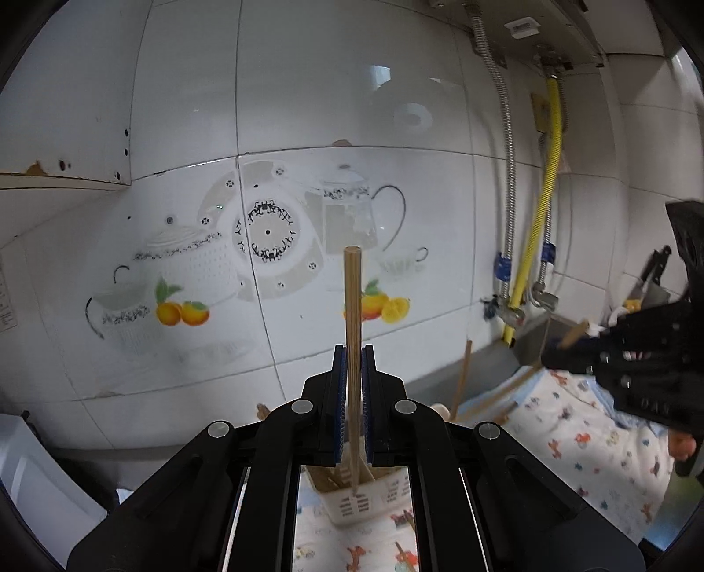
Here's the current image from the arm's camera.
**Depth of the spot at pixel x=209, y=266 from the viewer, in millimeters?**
Roughly 261 millimeters from the viewpoint.

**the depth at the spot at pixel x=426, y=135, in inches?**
It's roughly 12.5 inches from the lens.

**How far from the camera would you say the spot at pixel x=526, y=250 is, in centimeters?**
It's about 43.0 centimeters away.

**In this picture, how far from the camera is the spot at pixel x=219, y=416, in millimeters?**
Maybe 313 millimeters.

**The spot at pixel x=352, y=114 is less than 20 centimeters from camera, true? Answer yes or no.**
No.

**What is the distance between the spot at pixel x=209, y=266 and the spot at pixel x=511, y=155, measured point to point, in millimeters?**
About 433 millimeters apart.

